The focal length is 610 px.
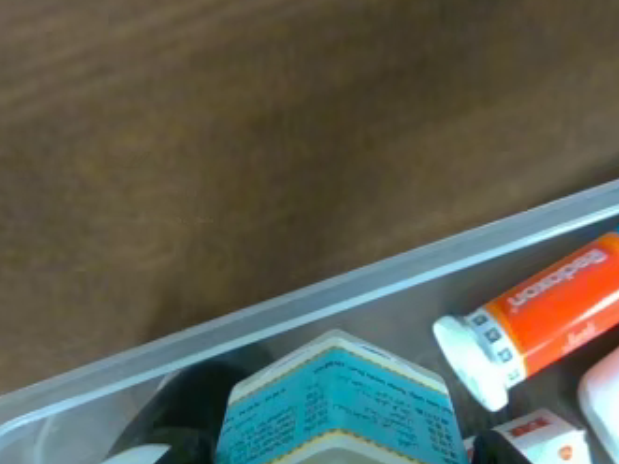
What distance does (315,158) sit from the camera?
22.1 cm

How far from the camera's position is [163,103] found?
0.220 m

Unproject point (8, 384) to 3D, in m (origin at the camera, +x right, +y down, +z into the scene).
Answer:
(-0.104, 0.053, 0.215)

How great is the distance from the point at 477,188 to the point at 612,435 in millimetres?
96

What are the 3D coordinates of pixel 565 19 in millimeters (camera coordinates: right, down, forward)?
(97, -80, 225)

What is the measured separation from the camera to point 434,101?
223 millimetres

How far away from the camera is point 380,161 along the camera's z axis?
8.71 inches

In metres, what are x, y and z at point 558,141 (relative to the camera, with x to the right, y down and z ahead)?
(0.094, -0.034, 0.224)

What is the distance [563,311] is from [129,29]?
0.582 ft

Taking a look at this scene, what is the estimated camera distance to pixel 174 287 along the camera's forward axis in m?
0.217

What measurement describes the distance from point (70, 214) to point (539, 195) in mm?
170

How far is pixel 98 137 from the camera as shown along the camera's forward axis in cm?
21.9

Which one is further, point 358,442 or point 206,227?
point 206,227

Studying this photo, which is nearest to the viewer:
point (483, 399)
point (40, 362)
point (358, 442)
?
point (358, 442)

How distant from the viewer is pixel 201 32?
0.221 metres

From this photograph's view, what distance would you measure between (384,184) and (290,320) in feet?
0.196

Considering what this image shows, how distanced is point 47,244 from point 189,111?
2.67 inches

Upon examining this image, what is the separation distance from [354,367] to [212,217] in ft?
0.438

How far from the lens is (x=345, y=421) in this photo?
0.082 meters

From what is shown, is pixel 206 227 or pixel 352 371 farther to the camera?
pixel 206 227

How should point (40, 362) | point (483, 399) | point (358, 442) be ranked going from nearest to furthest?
1. point (358, 442)
2. point (483, 399)
3. point (40, 362)

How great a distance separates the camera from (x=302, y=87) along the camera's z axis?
0.727ft
